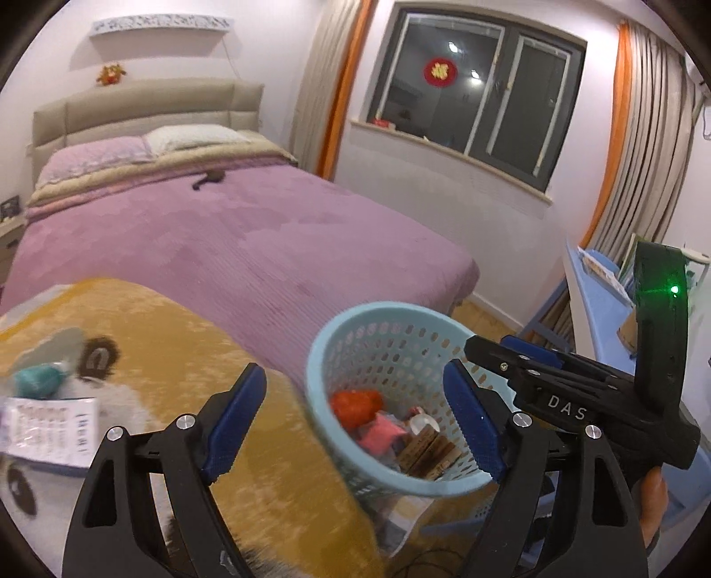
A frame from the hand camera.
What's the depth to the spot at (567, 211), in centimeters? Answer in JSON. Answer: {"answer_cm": 127.0}
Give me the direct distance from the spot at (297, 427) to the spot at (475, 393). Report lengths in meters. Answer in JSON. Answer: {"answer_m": 0.155}
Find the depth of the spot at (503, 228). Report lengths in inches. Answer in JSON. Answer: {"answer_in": 62.7}
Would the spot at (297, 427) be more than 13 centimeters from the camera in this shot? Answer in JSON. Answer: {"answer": true}
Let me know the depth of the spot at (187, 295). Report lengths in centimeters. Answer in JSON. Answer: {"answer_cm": 53.5}
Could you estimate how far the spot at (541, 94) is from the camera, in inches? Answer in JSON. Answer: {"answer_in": 44.0}
